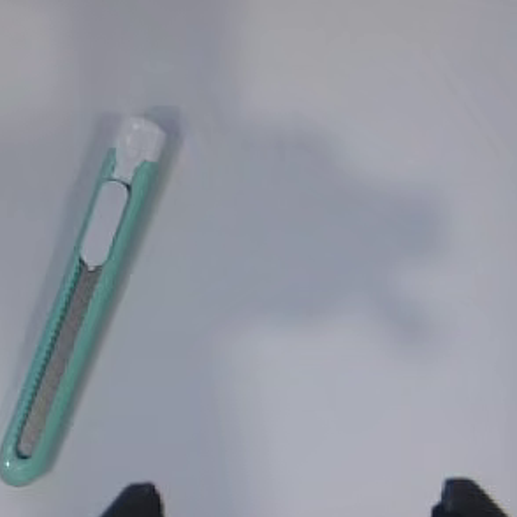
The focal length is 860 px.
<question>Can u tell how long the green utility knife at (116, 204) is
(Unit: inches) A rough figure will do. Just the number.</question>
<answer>5</answer>
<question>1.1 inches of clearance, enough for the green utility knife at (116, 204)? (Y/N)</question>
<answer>Y</answer>
